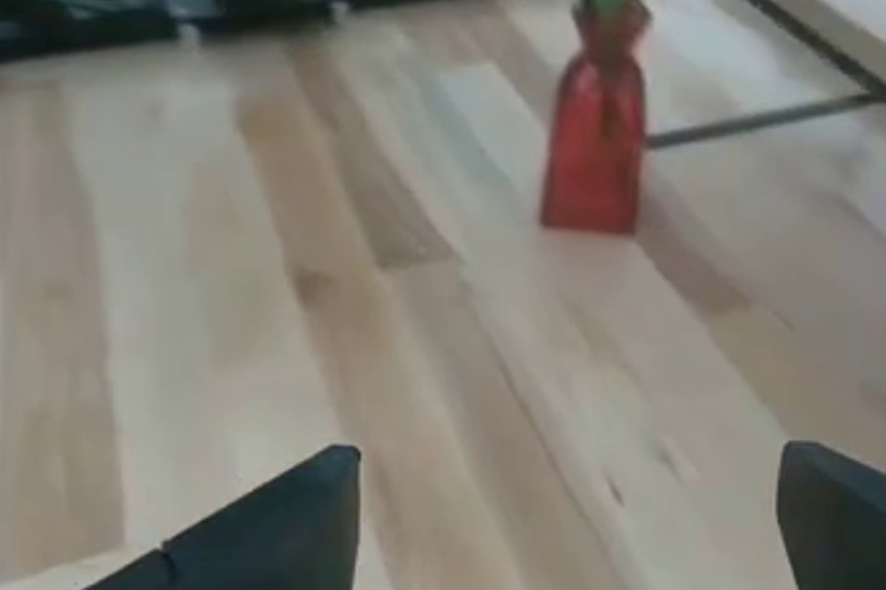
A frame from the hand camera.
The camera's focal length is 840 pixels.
- lateral correction for the red vase: right: 4.1 cm
- the red vase offset from the fingertips along pointing direction: 32.6 cm
